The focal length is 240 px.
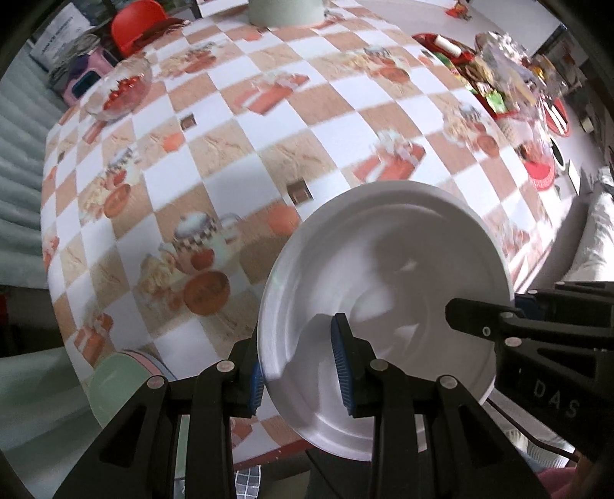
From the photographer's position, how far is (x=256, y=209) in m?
0.23

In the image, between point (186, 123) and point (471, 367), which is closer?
point (471, 367)

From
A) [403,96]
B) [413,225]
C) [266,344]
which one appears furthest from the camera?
[403,96]

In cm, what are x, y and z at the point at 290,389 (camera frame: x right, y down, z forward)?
(-0.5, 5.2, 8.6)

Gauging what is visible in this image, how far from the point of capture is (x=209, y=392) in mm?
61

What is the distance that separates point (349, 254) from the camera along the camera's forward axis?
121 millimetres

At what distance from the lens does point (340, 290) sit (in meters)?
0.13

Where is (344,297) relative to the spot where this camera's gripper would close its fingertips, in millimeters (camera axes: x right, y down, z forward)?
(24, -14, -3)

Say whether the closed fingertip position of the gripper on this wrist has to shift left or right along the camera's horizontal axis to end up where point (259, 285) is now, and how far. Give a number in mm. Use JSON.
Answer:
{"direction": "left", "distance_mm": 40}

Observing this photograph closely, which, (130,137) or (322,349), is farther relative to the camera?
(130,137)

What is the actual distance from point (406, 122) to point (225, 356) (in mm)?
340

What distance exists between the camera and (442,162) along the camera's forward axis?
23.6cm

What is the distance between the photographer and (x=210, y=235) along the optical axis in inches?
8.73

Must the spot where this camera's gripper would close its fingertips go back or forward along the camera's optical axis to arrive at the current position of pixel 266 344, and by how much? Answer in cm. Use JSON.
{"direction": "back", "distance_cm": 4.6}

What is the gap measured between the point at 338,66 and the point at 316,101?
0.09m

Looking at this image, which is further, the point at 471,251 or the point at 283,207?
the point at 283,207

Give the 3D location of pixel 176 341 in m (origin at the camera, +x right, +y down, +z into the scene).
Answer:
(-0.131, 0.085, 0.210)

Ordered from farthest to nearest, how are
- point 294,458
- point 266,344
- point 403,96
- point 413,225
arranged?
point 403,96
point 294,458
point 413,225
point 266,344

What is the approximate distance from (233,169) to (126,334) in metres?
0.23

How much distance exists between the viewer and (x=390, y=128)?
239mm

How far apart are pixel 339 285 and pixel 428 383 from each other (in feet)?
0.23

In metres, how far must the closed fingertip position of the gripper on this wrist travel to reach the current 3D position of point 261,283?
0.10

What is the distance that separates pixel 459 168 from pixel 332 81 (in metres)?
0.20

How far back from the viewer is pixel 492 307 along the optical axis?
0.08m

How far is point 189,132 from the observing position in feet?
0.77

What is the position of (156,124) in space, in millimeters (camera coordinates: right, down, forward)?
(-198, -183, 235)

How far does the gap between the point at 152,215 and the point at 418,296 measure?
0.867 ft
